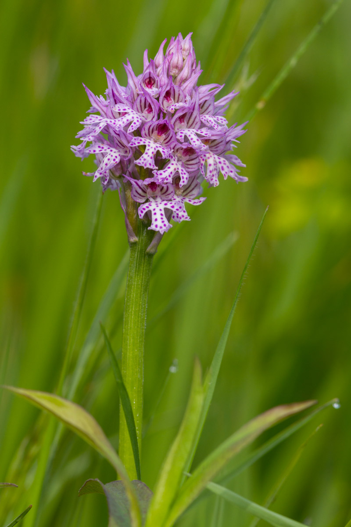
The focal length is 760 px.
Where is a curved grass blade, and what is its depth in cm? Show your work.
Location: (220, 352)
Opposite edges: (184, 470), (266, 208)
Span in the image = sqrt((266 - 184)^2 + (470 - 208)^2) = 275 px
Real span ≈ 6.8 cm
Distance = focal length * real span / span in the image = 760 * 6.8 / 275 = 18.8 cm
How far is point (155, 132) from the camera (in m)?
0.210
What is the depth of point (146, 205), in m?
0.205
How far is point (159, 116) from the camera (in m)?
0.216
